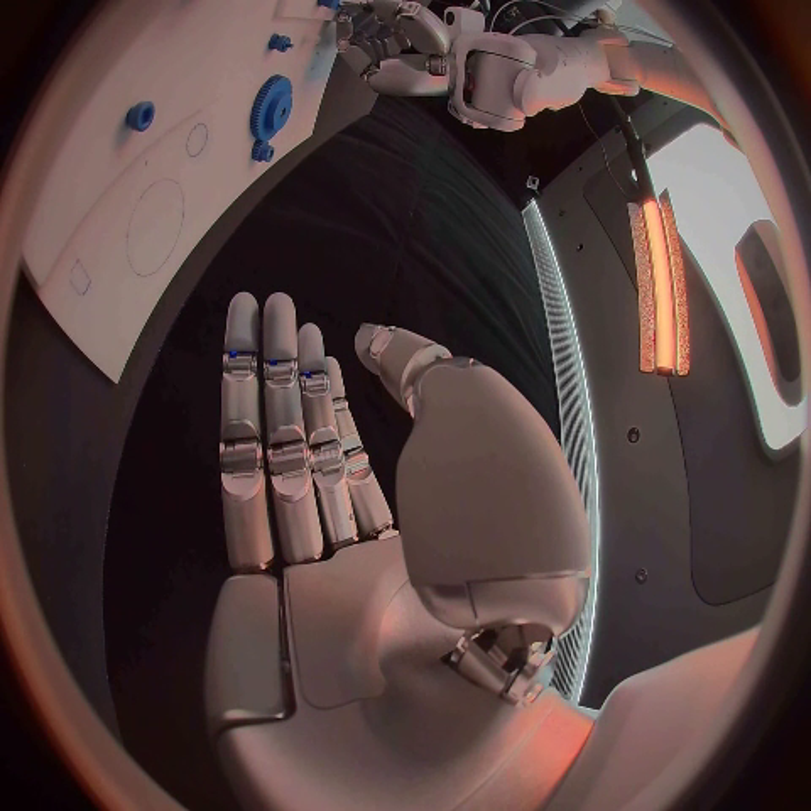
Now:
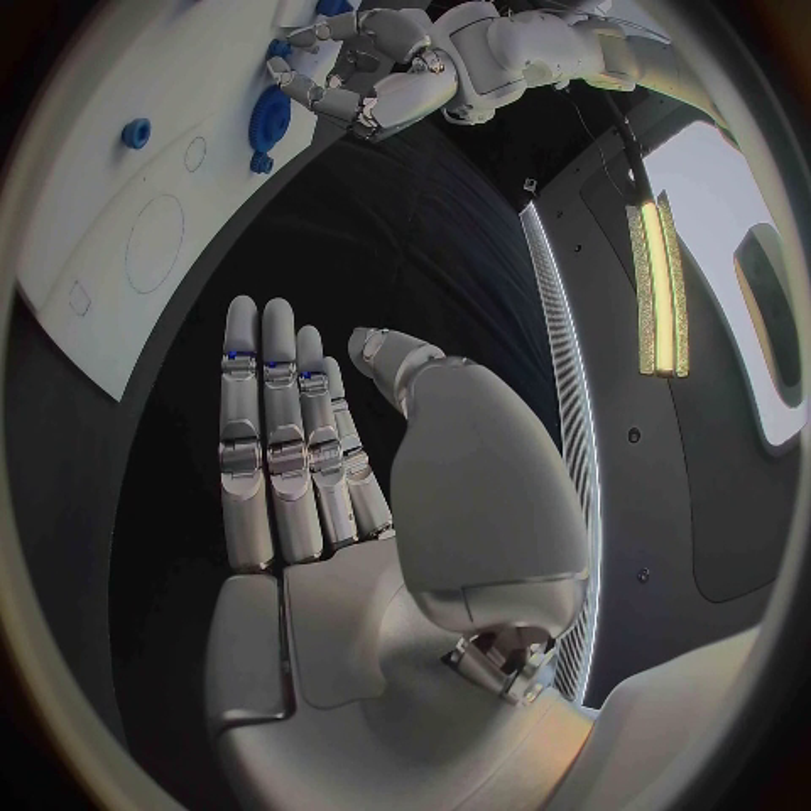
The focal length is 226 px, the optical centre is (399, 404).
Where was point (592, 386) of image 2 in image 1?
[592, 385]
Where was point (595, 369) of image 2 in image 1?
[595, 367]
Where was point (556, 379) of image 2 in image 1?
[556, 377]
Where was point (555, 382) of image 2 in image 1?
[554, 380]
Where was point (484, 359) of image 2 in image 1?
[486, 357]
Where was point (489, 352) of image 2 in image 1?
[489, 349]
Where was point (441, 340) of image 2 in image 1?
[443, 337]
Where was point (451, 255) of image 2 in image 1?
[453, 251]
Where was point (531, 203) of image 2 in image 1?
[533, 201]
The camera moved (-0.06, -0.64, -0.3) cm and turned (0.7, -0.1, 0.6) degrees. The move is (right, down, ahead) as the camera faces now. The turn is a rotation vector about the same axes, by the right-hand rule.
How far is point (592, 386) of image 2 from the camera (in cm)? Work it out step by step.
Match in image 1: (592, 385)
Lens distortion: too large to triangulate
Depth ≈ 137.0 cm
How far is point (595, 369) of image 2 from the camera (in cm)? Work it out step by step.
Match in image 1: (595, 367)
Lens distortion: too large to triangulate
Depth ≈ 135.3 cm
